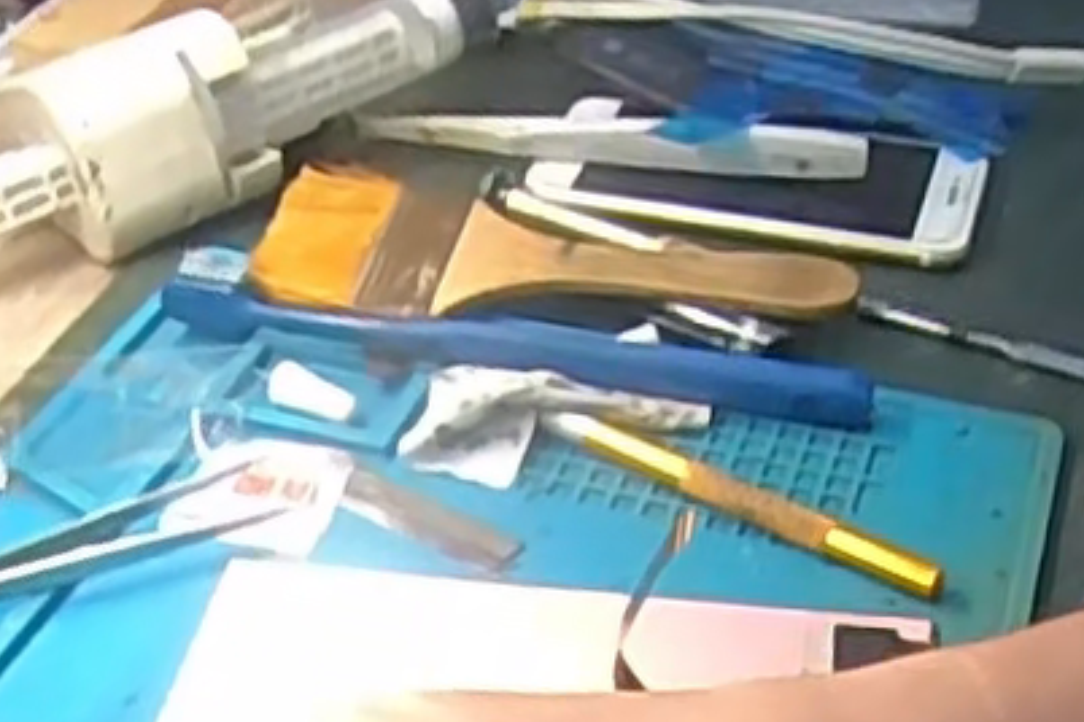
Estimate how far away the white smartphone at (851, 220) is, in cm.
51.0
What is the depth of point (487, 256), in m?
0.46
